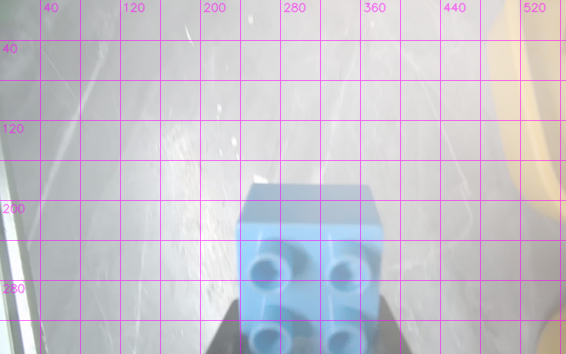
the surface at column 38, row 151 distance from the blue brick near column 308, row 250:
29.5 centimeters
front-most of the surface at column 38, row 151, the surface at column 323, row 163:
the surface at column 323, row 163
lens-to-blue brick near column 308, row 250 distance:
7.2 centimeters
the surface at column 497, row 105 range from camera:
20.3 centimeters
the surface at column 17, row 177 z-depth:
28.5 centimeters
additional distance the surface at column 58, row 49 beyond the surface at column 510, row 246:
6.8 centimeters
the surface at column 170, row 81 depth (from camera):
26.1 centimeters
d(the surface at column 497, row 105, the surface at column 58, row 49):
34.2 centimeters
